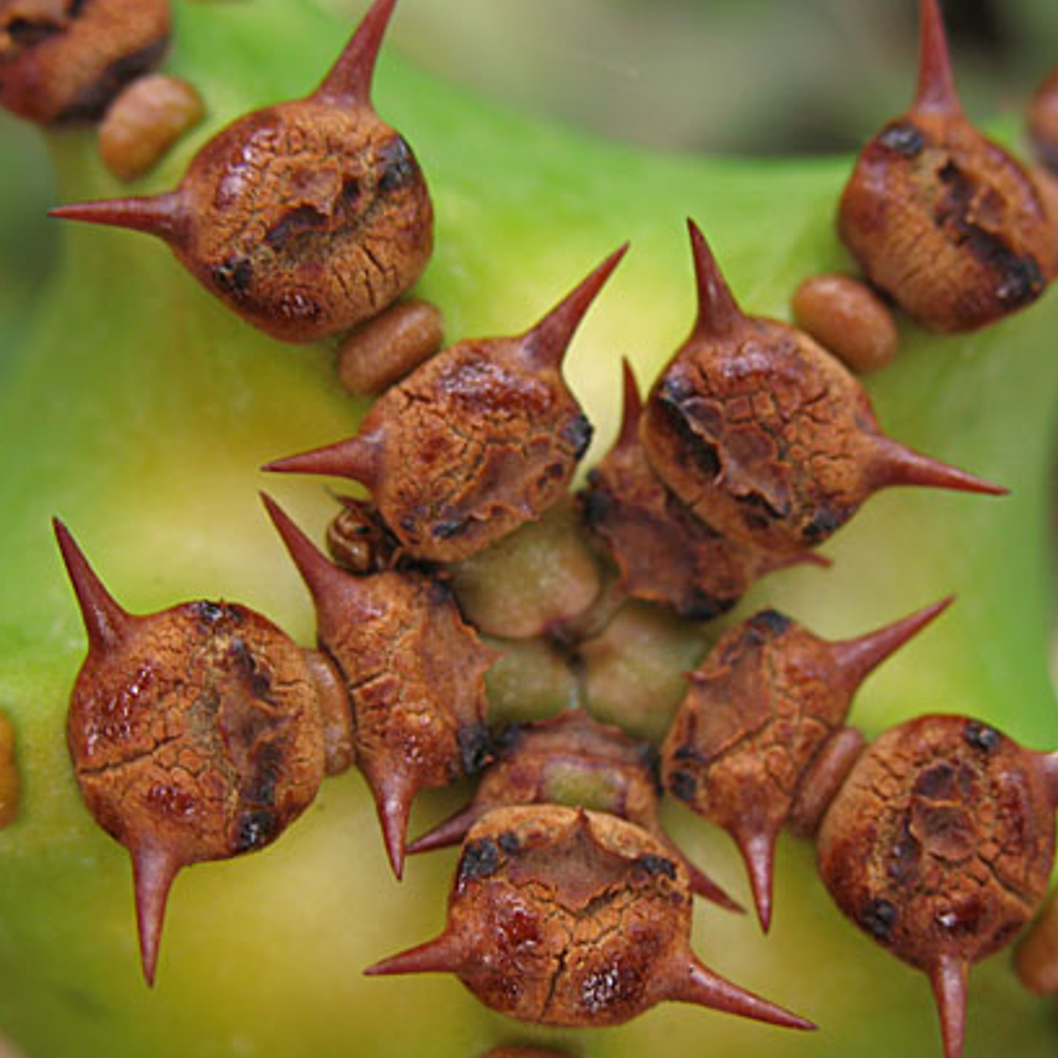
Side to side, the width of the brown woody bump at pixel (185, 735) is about 0.7 centimeters.
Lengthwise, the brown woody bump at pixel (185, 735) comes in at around 1.2 centimeters.
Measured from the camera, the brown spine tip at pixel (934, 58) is 8.4 centimeters away.
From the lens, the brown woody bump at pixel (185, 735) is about 7.6 centimeters away.
